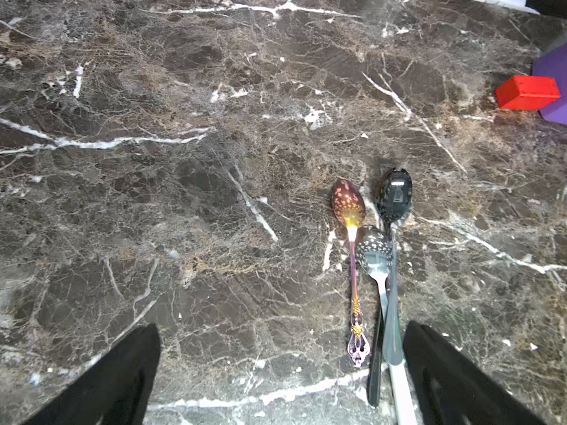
Input: If the items were numbered upward starting from the bottom of the picture, which of the large spoon at (x=393, y=325) or the black-handled spoon at (x=375, y=249) gets the larger number?
Output: the black-handled spoon
Input: A card covers exactly one half of the image, left or right. Which half must it be if the large spoon at (x=393, y=325) is showing?
Output: left
